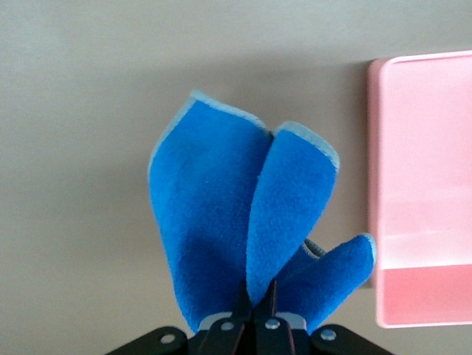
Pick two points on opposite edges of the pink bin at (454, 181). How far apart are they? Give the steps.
Real size ≈ 32.7 cm
Edges: (463, 52), (463, 323)
Size in pixels = 323 - 52 = 271 px
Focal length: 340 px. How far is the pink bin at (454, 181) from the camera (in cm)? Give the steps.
Distance = focal length * real size / size in pixels = 340 * 32.7 / 271 = 41.0 cm
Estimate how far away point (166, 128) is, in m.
0.43
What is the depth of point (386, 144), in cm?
43.5
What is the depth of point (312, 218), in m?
0.16
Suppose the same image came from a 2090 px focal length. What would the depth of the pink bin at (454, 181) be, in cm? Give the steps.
Distance = focal length * real size / size in pixels = 2090 * 32.7 / 271 = 252.2 cm
